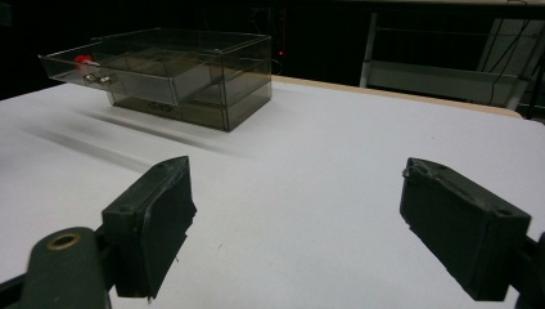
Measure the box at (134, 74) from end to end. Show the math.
Real span ≈ 30.4 cm
Endpoints: (46, 69), (270, 84)
Apparent span = √((270 − 46)² + (84 − 69)²) = 225 px
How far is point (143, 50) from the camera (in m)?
0.430
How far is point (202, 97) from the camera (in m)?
0.365
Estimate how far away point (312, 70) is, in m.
2.055
